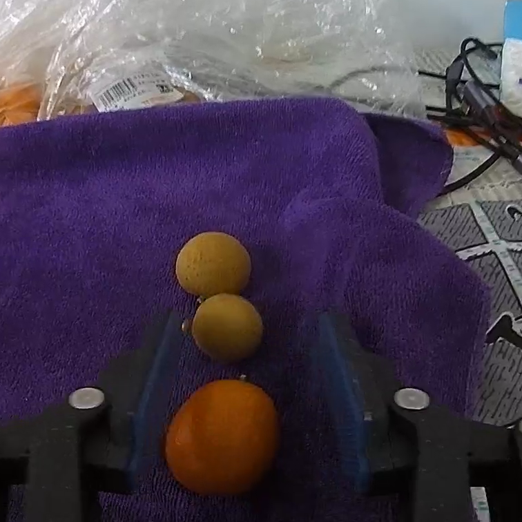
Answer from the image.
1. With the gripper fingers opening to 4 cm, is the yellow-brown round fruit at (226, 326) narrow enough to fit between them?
Yes
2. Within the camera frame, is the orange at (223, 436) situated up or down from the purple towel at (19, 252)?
Down
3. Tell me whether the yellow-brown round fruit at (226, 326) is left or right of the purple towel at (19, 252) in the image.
Right
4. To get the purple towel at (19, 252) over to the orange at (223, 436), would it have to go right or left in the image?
Right
